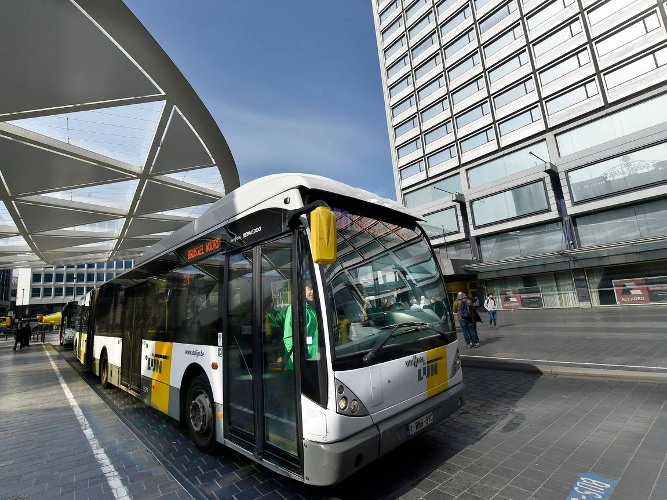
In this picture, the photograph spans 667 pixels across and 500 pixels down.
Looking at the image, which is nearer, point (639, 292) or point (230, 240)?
point (230, 240)

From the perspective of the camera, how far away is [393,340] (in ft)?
10.8

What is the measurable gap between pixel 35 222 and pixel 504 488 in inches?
917

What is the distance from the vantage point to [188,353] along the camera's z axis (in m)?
4.67

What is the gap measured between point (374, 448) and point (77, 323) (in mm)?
16745

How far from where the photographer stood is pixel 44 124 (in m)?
9.76

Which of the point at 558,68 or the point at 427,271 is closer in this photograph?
the point at 427,271

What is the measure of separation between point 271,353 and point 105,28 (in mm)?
8065

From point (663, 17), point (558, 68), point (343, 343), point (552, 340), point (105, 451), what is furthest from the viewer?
point (558, 68)

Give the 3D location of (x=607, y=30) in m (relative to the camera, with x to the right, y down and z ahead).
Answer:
(19.37, -15.50, 24.00)

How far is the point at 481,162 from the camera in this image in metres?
31.0

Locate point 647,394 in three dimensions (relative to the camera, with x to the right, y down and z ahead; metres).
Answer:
(4.99, 2.30, 5.42)

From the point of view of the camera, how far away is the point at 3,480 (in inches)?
152

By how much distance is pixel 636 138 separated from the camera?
22.3 meters

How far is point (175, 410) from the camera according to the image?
4867 millimetres

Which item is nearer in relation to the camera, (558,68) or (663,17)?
(663,17)

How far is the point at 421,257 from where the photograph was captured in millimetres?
4300

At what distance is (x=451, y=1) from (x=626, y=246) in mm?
28644

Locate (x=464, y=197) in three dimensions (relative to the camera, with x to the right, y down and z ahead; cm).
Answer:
(1252, -499, 3201)

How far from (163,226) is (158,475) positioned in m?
21.1

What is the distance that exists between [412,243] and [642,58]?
29827 mm

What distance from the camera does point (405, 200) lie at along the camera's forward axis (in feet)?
123

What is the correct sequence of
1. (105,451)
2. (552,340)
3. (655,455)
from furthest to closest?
(552,340)
(105,451)
(655,455)
